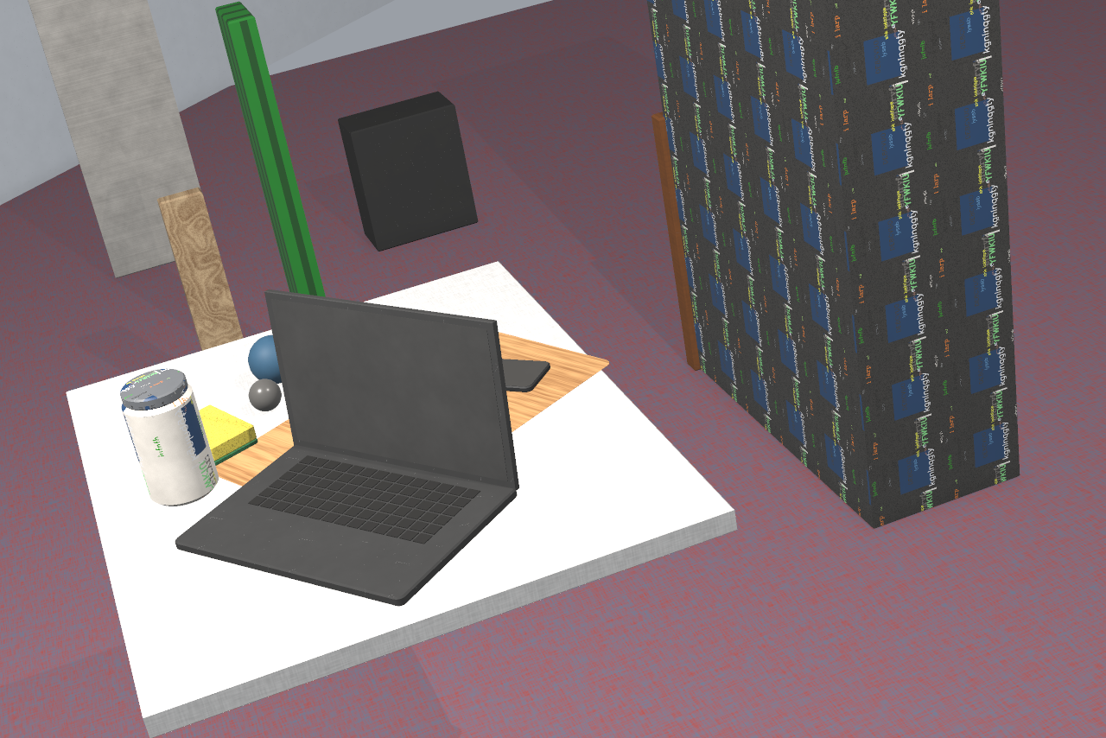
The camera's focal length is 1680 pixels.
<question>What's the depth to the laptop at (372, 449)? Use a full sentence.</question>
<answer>In camera coordinates, the laptop at (372, 449) has a depth of 2.02 meters.</answer>
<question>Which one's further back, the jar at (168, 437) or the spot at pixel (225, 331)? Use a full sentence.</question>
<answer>Of the jar at (168, 437) and the spot at pixel (225, 331), the more remote from the camera is the spot at pixel (225, 331).</answer>
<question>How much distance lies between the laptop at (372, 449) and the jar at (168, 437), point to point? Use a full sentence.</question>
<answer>The laptop at (372, 449) and the jar at (168, 437) sit about 0.24 meters from each other.</answer>
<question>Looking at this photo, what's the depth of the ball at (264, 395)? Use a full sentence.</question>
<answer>The estimated depth of the ball at (264, 395) from the camera is 2.19 meters.</answer>
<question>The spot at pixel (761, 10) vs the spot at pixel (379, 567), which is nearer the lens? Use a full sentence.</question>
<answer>Checking the spot at pixel (761, 10) against the spot at pixel (379, 567), the one with less depth is the spot at pixel (379, 567).</answer>
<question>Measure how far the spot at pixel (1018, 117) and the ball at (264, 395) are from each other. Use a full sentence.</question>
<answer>The ball at (264, 395) lies at a distance from the spot at pixel (1018, 117) of about 3.24 meters.</answer>
